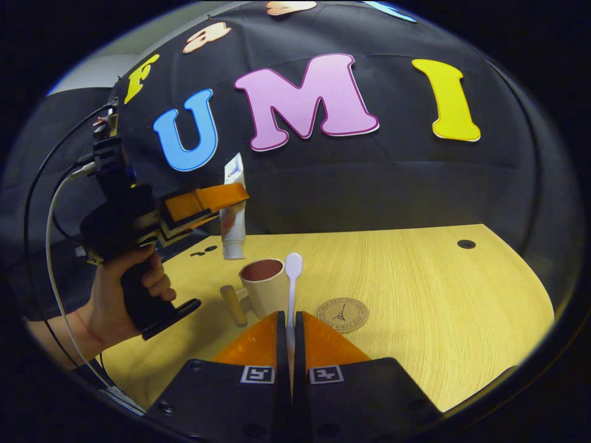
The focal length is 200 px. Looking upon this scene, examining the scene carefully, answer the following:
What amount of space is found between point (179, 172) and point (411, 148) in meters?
0.75

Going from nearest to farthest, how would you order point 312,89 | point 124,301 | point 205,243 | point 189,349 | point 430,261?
1. point 124,301
2. point 189,349
3. point 430,261
4. point 312,89
5. point 205,243

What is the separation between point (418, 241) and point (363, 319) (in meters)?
0.29

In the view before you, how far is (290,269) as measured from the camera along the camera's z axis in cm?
15.4

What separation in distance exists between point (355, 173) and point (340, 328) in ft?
1.35

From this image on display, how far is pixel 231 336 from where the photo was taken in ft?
0.80

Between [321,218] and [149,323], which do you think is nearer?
[149,323]

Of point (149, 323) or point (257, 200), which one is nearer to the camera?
point (149, 323)

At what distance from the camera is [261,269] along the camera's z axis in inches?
11.92

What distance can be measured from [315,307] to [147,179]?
2.865ft

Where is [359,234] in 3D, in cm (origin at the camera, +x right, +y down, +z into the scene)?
(18.4, 4.0, 54.2)

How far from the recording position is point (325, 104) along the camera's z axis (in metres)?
0.42

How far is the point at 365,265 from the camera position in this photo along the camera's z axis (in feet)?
1.25

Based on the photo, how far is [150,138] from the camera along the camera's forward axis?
22.57 inches

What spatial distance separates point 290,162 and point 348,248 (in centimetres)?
30.2

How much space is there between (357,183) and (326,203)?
0.371ft

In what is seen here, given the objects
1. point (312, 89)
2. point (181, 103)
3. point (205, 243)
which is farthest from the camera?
point (205, 243)

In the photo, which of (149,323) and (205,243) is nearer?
(149,323)

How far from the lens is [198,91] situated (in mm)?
462

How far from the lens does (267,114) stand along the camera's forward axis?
0.47 metres

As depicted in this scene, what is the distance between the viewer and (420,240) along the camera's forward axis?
1.391ft

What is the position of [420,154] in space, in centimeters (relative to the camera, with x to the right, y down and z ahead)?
(32.1, -19.6, 40.2)

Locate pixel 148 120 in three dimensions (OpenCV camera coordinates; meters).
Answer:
(-0.600, -0.490, 0.539)
